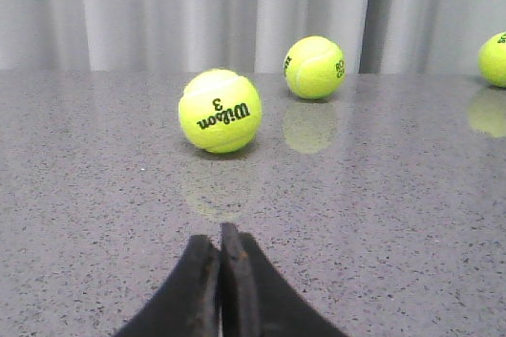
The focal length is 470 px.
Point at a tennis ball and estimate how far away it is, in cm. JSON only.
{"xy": [314, 62], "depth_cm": 46.6}
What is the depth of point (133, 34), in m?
0.62
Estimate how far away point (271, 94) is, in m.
0.53
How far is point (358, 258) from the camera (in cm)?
25.4
